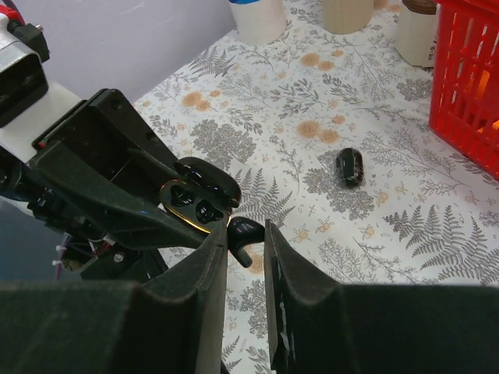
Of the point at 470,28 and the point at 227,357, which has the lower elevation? The point at 227,357
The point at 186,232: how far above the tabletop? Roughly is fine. 26 cm
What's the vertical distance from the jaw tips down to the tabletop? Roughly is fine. 30 cm
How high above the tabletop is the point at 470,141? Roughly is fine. 4 cm
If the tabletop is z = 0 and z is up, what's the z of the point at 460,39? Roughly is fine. 18 cm
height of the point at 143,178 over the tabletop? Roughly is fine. 26 cm
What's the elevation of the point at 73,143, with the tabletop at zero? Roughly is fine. 31 cm
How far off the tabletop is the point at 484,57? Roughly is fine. 17 cm
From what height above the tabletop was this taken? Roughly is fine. 44 cm
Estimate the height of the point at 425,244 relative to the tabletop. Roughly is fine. 0 cm
